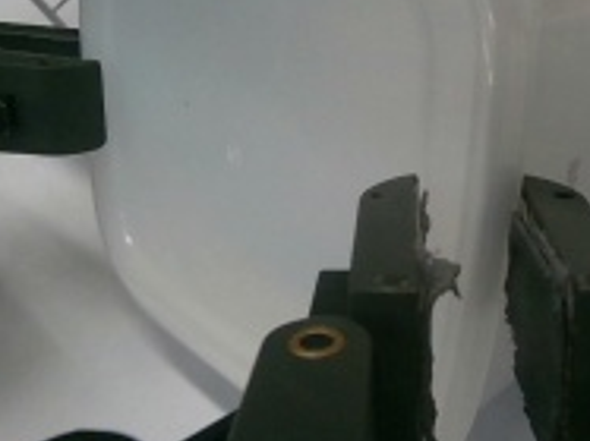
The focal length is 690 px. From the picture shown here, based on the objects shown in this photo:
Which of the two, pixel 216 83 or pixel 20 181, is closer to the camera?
pixel 216 83

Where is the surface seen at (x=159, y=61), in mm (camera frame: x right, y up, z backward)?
(-32, 38, -171)

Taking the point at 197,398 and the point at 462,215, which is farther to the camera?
the point at 197,398

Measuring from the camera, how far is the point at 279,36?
12.9cm

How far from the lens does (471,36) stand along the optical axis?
0.08 meters

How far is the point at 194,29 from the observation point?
15.7cm

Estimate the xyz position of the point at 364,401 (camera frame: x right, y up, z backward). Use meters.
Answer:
(0.006, -0.015, -0.059)

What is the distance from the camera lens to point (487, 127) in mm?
84

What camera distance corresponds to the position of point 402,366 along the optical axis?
0.235ft

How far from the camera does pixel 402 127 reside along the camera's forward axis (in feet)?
0.33

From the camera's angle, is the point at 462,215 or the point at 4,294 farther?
the point at 4,294

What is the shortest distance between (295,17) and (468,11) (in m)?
0.05

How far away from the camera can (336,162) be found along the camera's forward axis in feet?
0.40

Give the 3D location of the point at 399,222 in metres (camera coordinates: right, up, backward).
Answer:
(0.013, 0.000, -0.084)

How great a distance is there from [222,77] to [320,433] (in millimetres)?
109

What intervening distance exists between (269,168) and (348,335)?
8.1cm

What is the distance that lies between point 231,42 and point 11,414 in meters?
0.16

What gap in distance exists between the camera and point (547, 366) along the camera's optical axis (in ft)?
0.25

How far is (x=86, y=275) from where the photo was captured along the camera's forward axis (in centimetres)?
26.9

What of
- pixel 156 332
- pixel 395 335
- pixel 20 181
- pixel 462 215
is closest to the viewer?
pixel 395 335

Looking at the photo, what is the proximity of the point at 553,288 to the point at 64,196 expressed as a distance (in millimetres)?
262

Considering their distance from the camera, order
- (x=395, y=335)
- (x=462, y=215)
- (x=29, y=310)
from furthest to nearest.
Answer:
(x=29, y=310), (x=462, y=215), (x=395, y=335)

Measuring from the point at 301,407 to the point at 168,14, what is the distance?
0.13m
